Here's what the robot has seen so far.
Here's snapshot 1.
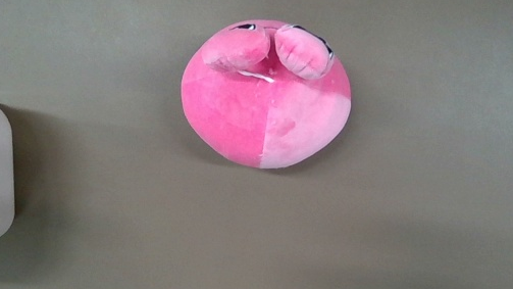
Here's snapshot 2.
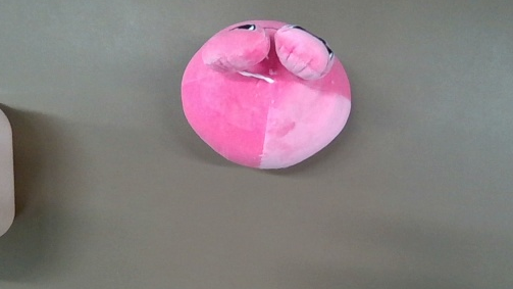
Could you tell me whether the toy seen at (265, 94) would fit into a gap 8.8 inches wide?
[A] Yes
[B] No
A
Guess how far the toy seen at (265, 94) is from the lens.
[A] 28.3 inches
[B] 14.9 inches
B
